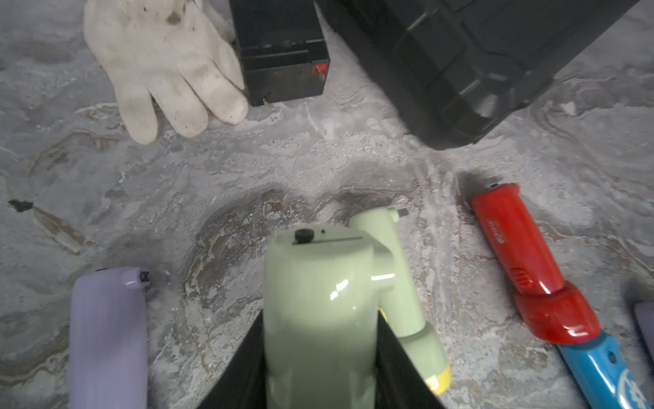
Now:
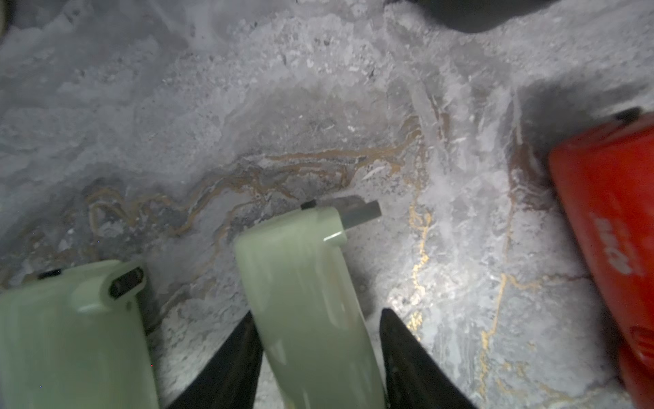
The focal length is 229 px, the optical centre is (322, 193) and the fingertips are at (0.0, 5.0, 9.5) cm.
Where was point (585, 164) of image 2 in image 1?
[482, 201]
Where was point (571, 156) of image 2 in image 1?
[478, 198]
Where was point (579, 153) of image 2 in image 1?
[480, 197]
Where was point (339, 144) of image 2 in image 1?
[386, 186]
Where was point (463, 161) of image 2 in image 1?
[437, 200]
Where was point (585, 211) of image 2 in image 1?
[486, 221]
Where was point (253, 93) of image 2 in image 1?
[350, 160]
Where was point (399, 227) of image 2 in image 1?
[412, 227]
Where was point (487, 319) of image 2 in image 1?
[455, 278]
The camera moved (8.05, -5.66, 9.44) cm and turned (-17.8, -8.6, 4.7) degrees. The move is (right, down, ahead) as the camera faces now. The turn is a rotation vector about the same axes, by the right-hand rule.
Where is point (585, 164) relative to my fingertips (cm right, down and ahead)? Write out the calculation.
In image 1: (482, 201)
Lens distortion: small, but non-square pixels can throw off triangulation
Depth by eye ≈ 7.9 cm
Right of the camera = (x - centre x) * depth / focal length = (585 - 322) * 7.9 / 229 = 9.1 cm
Down from the camera = (y - centre y) * depth / focal length = (164 - 193) * 7.9 / 229 = -1.0 cm
Offset = (right, down, depth) - fingertips = (9.1, -1.0, 7.9) - (0.0, 5.0, 9.5) = (9.1, -6.0, -1.6) cm
If I closed now, would that point be between the fingertips? no
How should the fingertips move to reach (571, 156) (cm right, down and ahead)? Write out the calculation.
In image 1: (478, 198)
Lens distortion: small
Without the rotation = (478, 198) rotated by (17.8, 8.6, -4.7) degrees = (543, 103)
Parallax in y = 103 - 156 = -53 px
Pixels from centre = 103 - 193 = -90 px
Depth = (focal length * move down - pixels from centre * move ahead) / parallax = (229 * (-5.66) - (-90) * 9.44) / (-53) = (-1296.14 - (-849.6)) / (-53) = -446.54 / (-53) = 8.4 cm
Right of the camera = (x - centre x) * depth / focal length = (571 - 322) * 8.4 / 229 = 9.1 cm
Down from the camera = (y - centre y) * depth / focal length = (156 - 193) * 8.4 / 229 = -1.4 cm
Offset = (right, down, depth) - fingertips = (9.1, -1.4, 8.4) - (0.0, 5.0, 9.5) = (9.1, -6.4, -1.1) cm
If I closed now, would that point be between the fingertips? no
